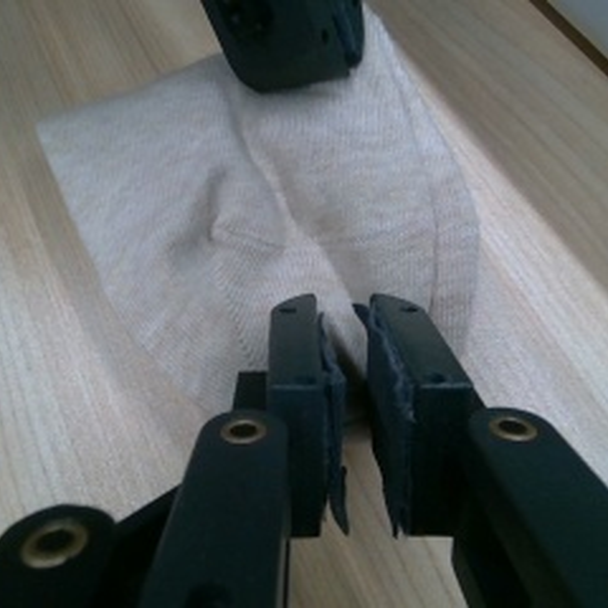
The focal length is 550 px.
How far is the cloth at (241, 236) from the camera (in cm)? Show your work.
Actual size ≈ 6.7 cm
Edge pixels: (105, 288), (451, 158)
Size in pixels = √((451 − 105)² + (288 − 158)²) = 370 px
Distance from the camera = focal length × actual size / size in pixels = 550 × 6.7 / 370 = 10.0 cm
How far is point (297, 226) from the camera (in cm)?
10.2
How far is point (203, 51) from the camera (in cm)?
16.0
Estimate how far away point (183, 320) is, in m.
0.096
